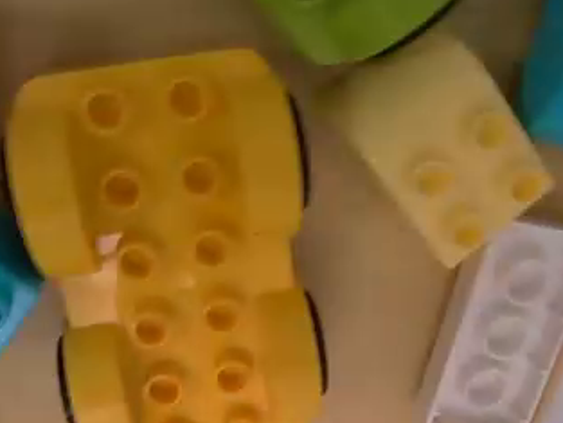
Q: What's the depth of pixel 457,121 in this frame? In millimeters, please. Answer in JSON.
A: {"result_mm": 159}
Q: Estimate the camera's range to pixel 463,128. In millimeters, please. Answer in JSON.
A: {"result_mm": 159}
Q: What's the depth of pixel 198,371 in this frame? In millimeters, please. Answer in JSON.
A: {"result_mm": 159}
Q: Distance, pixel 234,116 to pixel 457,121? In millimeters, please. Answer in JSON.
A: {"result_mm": 51}
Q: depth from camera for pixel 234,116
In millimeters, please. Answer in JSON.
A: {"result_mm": 143}
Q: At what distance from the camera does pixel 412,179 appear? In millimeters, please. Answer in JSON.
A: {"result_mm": 160}
